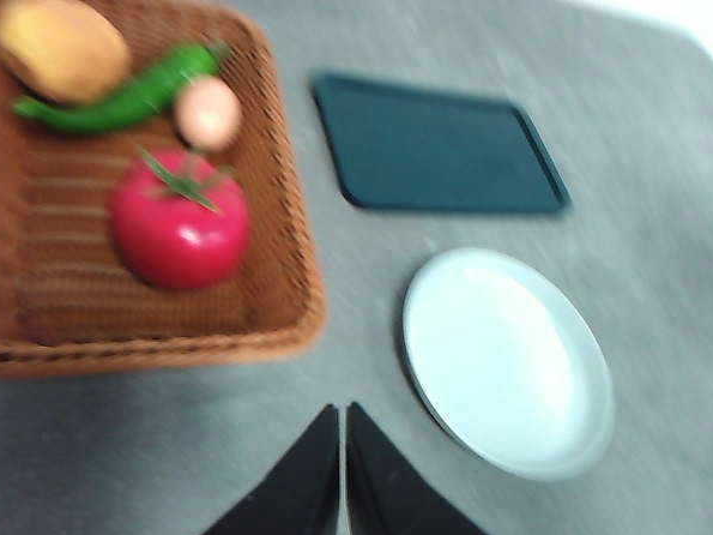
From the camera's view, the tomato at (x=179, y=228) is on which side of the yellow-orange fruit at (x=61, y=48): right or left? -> Right.
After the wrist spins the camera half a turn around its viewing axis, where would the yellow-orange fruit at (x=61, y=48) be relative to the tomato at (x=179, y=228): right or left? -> Right.
